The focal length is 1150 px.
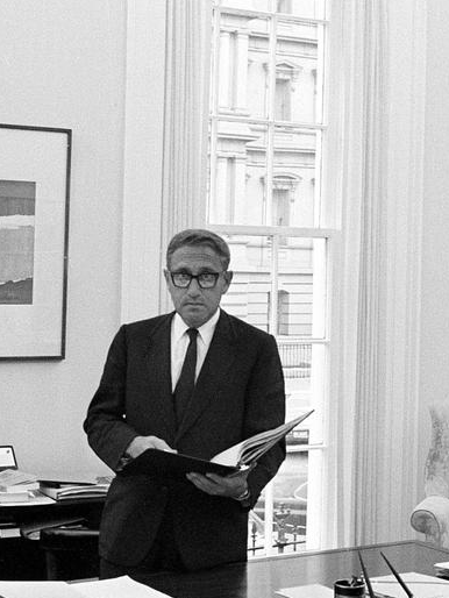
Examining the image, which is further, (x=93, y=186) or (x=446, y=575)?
(x=93, y=186)

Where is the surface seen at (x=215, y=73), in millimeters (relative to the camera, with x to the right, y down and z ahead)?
(-44, -1152, 5942)

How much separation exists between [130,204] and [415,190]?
1.71 m

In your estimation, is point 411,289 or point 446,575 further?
point 411,289

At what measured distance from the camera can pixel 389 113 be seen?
6.25 m

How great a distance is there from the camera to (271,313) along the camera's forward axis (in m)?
6.09

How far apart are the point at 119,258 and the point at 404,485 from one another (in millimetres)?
2064

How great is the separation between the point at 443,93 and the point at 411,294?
45.2 inches

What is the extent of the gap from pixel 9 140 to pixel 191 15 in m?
1.14

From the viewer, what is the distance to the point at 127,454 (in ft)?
11.5

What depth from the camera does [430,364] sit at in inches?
253

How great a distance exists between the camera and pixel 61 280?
17.7ft

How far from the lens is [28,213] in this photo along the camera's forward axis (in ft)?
17.4

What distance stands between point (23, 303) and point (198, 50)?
1.53 metres

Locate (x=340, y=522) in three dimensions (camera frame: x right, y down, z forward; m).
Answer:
(0.62, 1.20, 6.07)

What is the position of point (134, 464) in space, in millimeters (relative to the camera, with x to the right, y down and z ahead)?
(-263, 482, 3323)

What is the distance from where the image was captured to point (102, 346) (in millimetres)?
5495

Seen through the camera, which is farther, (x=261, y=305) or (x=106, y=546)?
(x=261, y=305)

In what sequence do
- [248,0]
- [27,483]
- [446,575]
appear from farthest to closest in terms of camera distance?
1. [248,0]
2. [27,483]
3. [446,575]

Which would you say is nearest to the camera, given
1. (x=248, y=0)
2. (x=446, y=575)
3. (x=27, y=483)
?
(x=446, y=575)

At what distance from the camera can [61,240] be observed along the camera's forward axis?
17.7 feet

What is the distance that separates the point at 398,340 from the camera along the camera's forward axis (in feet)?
20.6

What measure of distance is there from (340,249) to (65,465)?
192 cm
